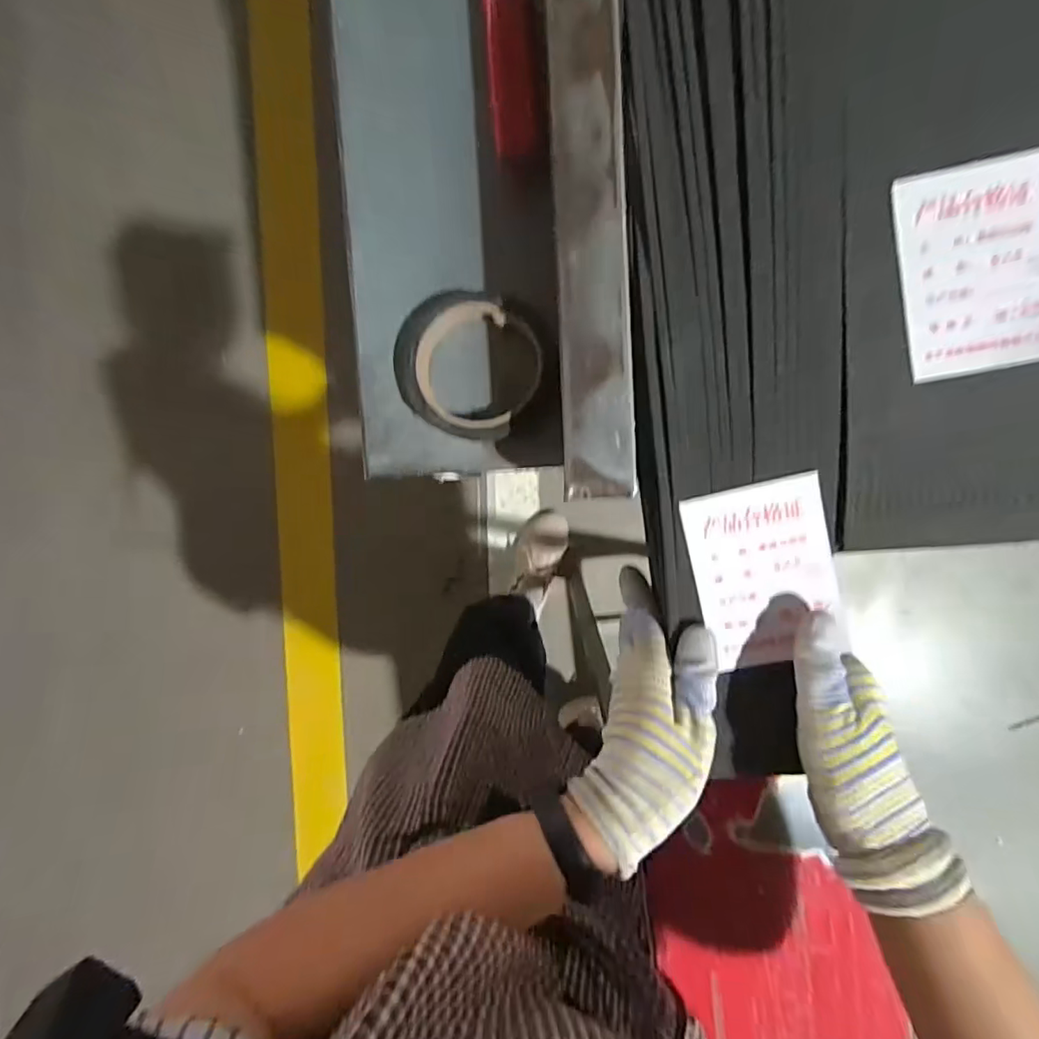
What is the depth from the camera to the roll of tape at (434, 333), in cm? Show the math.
Opposite edges: (392, 363), (545, 363)
Real span parallel to the image plane ≈ 10.2 cm
Apparent span = 545 − 392 = 153 px
Focal length ≈ 550 px
Distance = focal length × real span ÷ apparent span = 550 × 10.2 ÷ 153 = 36.7 cm
